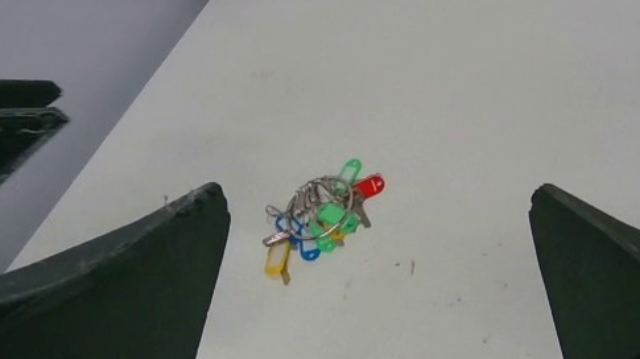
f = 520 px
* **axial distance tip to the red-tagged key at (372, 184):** 9 in
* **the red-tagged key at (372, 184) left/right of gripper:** left
